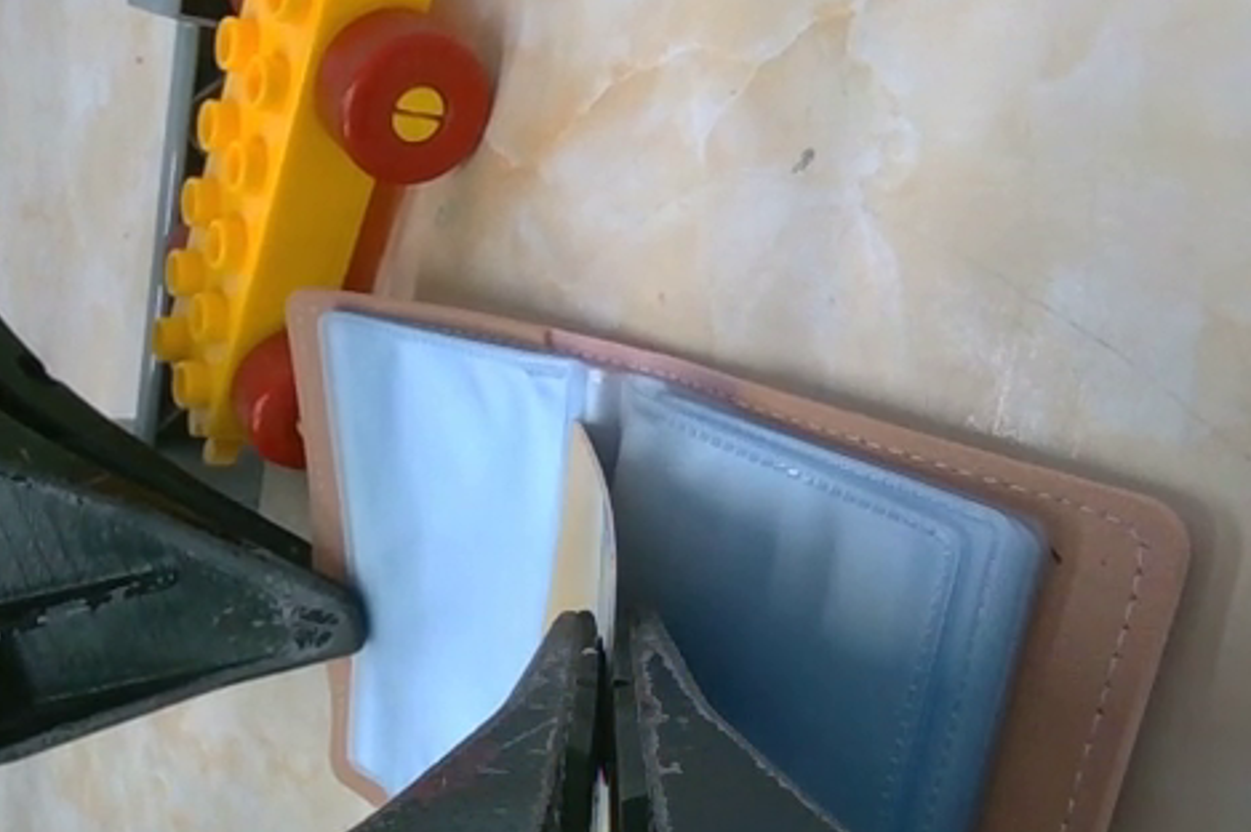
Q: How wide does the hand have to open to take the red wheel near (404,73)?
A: 2.8 cm
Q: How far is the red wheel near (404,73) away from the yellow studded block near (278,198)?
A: 3.5 cm
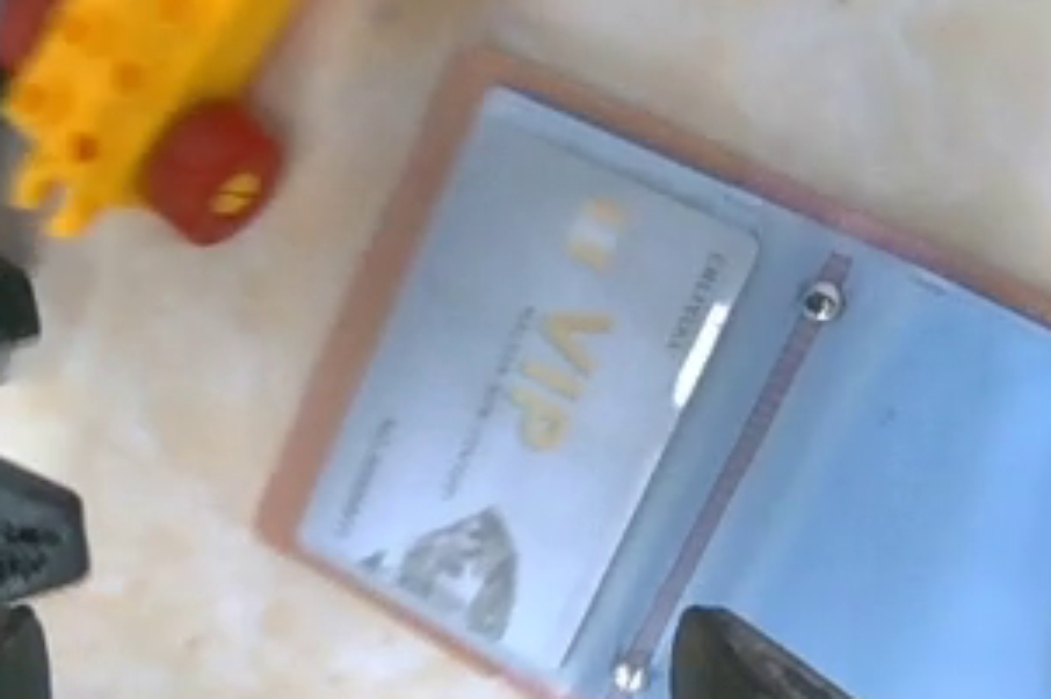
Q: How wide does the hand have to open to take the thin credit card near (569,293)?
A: 5.9 cm
